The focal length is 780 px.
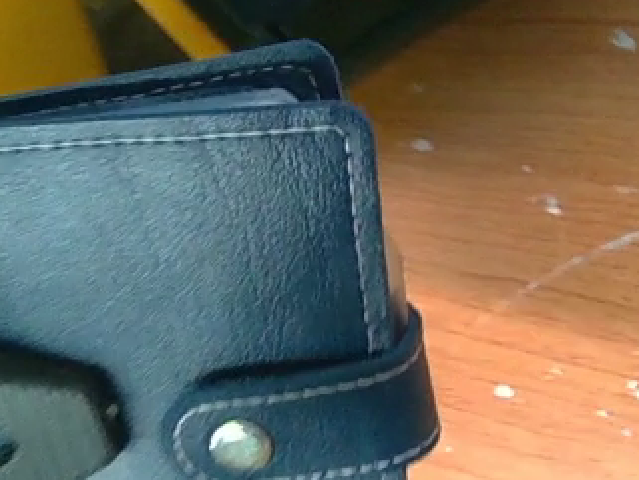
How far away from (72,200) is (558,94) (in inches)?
5.72

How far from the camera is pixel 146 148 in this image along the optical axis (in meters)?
0.113

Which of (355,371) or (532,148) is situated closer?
(355,371)

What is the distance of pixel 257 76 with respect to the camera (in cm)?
11.9

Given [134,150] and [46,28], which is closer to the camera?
[134,150]

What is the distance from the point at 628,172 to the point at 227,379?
12.8cm

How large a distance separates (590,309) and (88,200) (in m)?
0.141

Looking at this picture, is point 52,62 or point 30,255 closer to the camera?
point 30,255

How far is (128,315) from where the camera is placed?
0.402 feet

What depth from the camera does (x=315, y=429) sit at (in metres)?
0.121

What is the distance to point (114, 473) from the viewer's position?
0.133 meters

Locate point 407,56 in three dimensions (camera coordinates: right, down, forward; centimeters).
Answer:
(2.8, -5.8, 25.0)

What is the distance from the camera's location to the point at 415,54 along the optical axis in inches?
9.77

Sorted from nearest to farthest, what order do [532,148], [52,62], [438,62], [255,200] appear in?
[255,200] < [532,148] < [438,62] < [52,62]

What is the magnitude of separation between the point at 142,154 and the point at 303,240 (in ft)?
0.084

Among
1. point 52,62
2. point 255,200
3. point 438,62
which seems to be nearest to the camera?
point 255,200

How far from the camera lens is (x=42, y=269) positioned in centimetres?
12.2

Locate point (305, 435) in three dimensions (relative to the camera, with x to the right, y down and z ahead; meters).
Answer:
(-0.002, 0.031, 0.121)

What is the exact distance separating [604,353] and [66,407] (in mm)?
140

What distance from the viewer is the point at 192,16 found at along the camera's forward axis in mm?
223

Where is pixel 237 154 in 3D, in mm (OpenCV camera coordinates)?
(-11, -12, 111)

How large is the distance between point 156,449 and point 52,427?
0.055 ft

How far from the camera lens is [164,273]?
119 millimetres
